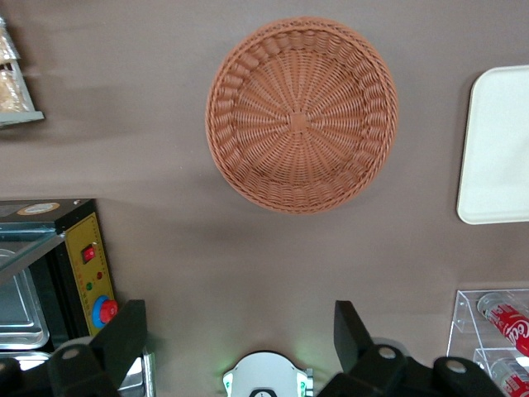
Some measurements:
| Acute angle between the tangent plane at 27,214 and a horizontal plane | 87 deg |
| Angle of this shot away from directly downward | 18 deg |
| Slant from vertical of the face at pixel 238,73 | 31 deg |
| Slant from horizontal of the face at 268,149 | 1 deg |
